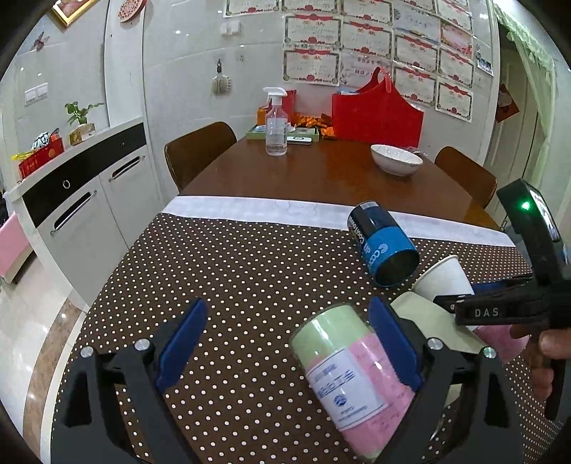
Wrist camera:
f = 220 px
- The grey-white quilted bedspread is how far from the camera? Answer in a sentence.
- I can't spot any grey-white quilted bedspread.
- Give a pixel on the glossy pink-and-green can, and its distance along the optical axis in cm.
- (x=350, y=378), 12.0 cm
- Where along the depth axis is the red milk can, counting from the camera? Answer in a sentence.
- I don't see a red milk can.
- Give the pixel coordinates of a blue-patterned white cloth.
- I'd need a view that shows the blue-patterned white cloth, and this one doesn't.
